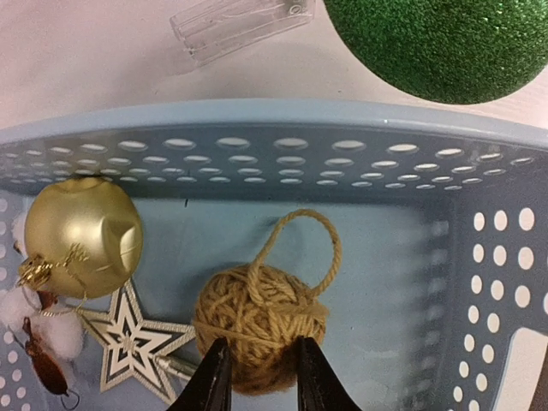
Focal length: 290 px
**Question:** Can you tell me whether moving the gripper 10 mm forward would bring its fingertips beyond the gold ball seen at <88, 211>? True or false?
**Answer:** false

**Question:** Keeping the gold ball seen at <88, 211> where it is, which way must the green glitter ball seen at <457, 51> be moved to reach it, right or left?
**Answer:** left

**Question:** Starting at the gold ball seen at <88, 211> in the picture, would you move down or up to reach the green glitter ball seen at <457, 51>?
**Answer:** up

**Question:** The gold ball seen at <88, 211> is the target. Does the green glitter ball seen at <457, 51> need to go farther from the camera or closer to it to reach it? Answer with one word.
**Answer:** farther

